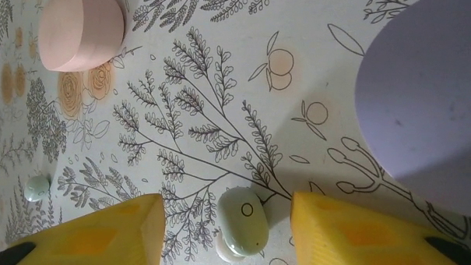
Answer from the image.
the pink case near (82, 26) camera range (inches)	5.5
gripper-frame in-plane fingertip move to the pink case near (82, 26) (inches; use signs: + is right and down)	(-2.6, -1.6)
